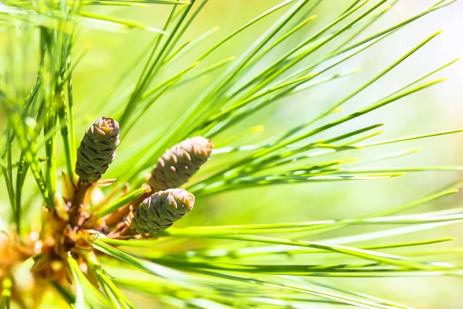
Q1. Report the depth value at the small pine cone at (x=97, y=150). Roughly is fine.
A1. 25 centimetres

Q2. Is point (x=62, y=222) less than 20 centimetres from the camera?
A2. No

Q3. Depth reading at point (x=38, y=100)? Roughly is fine.
A3. 25 centimetres

Q4. How far back from the lens is point (x=80, y=219)? Roughly is fine.
A4. 29 centimetres

Q5. Taking 40 centimetres as the threshold, is point (x=142, y=222) beyond it from the camera?
A5. No

Q6. Checking: how far is point (x=62, y=222) from the small pine cone at (x=97, y=150)? Roughly is fine.
A6. 5 centimetres

